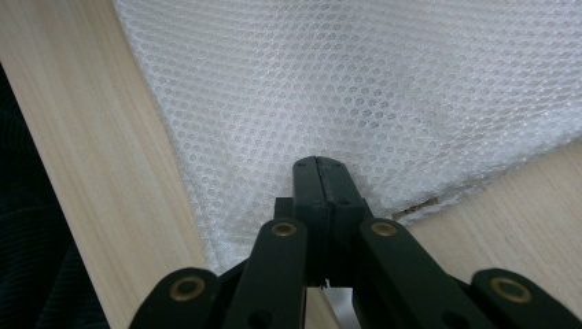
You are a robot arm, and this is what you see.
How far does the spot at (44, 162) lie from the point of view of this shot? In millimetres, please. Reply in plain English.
Estimated at 132 millimeters.

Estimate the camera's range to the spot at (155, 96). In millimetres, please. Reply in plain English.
I'd say 128 millimeters.

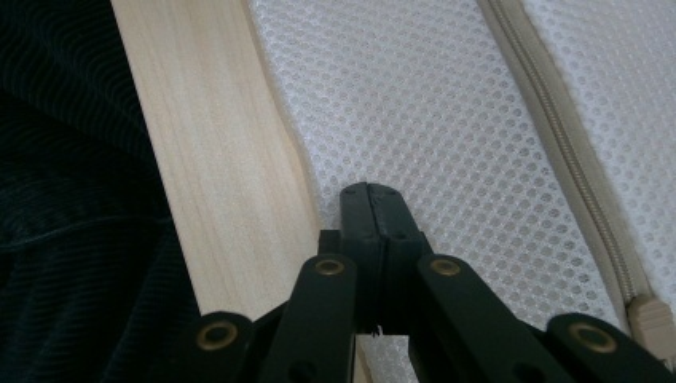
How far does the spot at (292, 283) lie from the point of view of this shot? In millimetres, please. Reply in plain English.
Estimated at 113 millimeters.

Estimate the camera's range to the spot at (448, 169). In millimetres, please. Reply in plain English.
I'd say 112 millimeters.

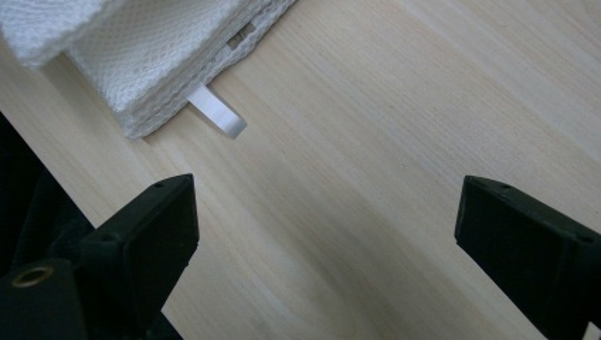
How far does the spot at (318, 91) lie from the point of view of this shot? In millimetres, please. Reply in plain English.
Estimated at 152 millimeters.

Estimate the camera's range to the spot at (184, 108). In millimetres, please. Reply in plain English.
I'd say 161 millimeters.

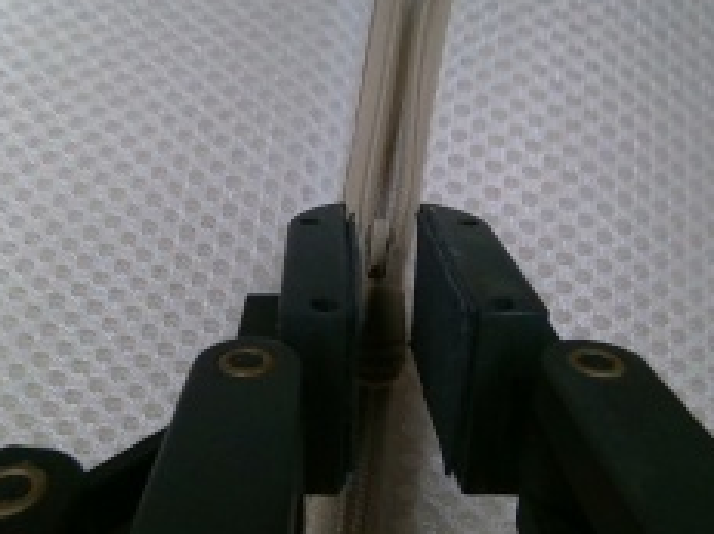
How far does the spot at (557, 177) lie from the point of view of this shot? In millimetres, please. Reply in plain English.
Estimated at 130 millimeters.

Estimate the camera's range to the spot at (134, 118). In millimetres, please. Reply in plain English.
I'd say 130 millimeters.

